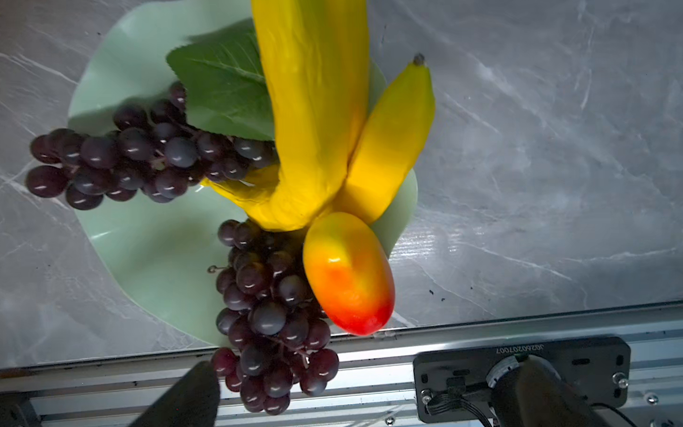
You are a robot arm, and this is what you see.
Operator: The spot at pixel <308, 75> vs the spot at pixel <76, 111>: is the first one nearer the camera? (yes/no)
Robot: Yes.
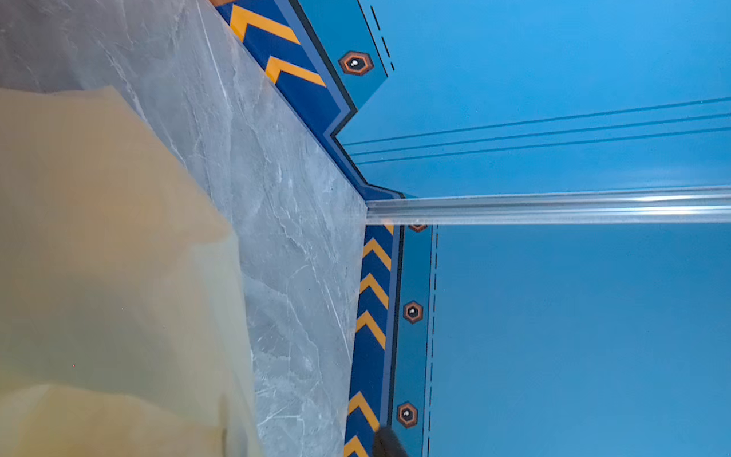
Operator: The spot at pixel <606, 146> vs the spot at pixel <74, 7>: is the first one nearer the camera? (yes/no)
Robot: No.
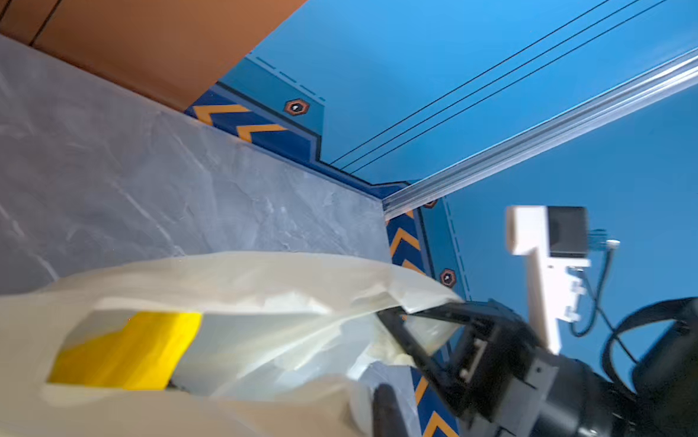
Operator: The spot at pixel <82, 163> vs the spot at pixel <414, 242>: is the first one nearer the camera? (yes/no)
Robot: Yes.
